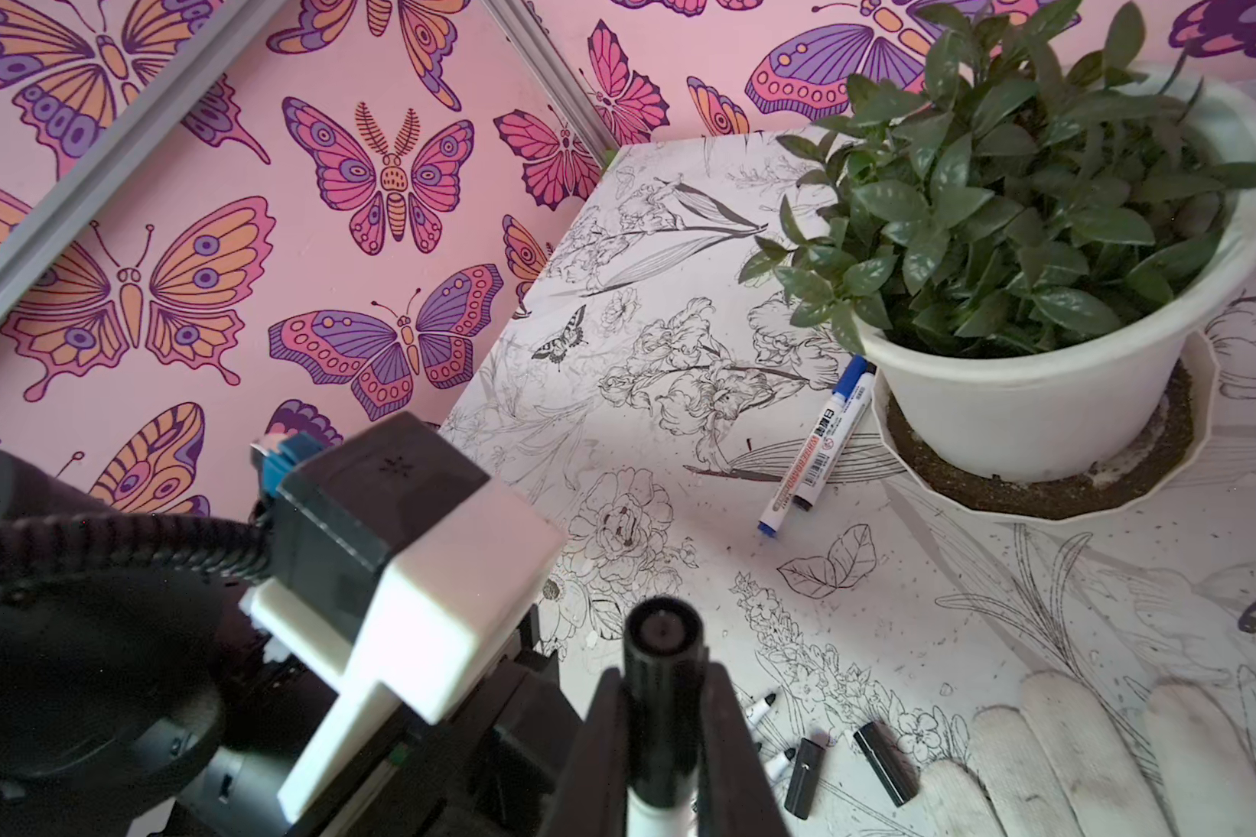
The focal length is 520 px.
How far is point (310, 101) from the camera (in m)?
0.575
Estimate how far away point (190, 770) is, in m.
0.140
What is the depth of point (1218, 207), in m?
0.184
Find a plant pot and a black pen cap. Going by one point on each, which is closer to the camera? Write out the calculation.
Plant pot: pixel (1021, 420), depth ≈ 23.5 cm
Black pen cap: pixel (665, 655), depth ≈ 7.8 cm
Comparison: 7.8 < 23.5
Closer to the camera: black pen cap
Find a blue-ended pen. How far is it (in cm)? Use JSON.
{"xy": [772, 518], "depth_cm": 35.9}
